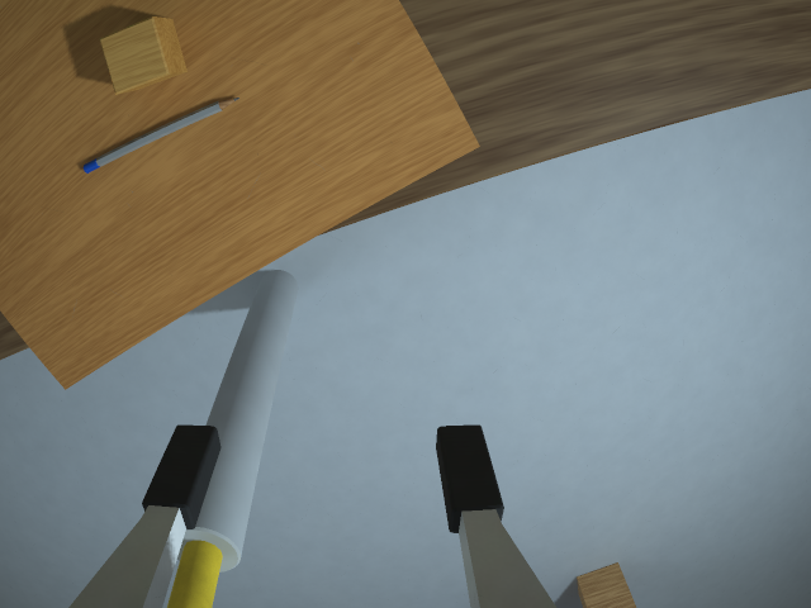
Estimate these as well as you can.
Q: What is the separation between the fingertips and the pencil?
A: 33 cm
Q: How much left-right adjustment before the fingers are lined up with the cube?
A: left 14 cm
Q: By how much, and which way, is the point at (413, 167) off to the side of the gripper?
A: right 4 cm
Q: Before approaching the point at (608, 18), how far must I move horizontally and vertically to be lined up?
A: right 19 cm and up 13 cm
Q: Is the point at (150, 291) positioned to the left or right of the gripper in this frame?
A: left
